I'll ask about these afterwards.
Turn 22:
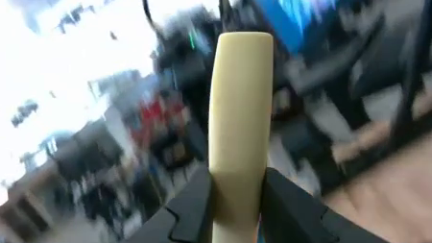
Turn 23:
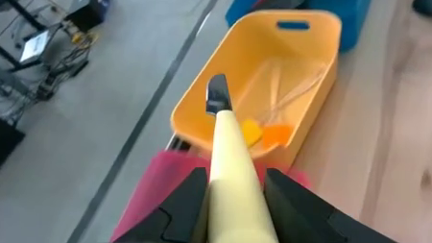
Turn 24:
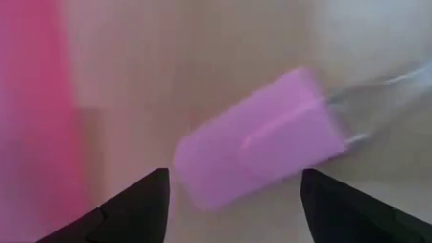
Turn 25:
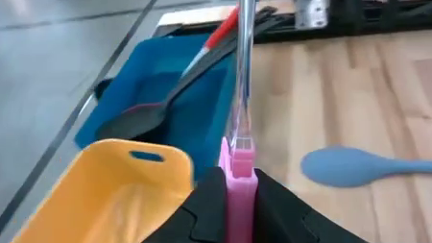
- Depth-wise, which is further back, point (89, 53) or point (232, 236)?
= point (89, 53)
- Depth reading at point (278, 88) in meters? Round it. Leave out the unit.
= 0.5
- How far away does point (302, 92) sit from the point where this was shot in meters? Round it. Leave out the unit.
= 0.5
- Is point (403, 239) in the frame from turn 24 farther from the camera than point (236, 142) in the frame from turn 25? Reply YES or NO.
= NO
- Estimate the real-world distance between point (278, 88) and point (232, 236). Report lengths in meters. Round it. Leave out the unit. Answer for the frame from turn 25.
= 0.4
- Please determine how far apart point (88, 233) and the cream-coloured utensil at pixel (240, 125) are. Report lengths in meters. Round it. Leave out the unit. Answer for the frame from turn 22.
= 4.9
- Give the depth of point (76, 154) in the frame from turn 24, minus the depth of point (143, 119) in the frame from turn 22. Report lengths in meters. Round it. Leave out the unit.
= -3.9
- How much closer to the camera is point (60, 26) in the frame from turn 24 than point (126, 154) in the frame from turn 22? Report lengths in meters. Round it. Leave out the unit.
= 4.1
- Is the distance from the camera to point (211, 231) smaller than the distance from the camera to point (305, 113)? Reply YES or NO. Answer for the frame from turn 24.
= NO
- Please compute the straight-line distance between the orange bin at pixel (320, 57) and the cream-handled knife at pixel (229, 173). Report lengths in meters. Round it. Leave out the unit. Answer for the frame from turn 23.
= 0.4
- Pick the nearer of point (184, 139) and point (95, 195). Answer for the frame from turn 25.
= point (95, 195)
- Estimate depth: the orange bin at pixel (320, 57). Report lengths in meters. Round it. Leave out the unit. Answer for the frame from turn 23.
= 0.4
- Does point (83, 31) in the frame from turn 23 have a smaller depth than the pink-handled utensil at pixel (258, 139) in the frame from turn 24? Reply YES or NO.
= NO
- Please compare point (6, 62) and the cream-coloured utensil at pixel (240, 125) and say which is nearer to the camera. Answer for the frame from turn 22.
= cream-coloured utensil at pixel (240, 125)
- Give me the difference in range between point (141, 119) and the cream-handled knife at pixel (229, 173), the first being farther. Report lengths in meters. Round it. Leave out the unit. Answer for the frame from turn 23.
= 1.8
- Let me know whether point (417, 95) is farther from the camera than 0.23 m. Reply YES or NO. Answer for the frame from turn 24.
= NO
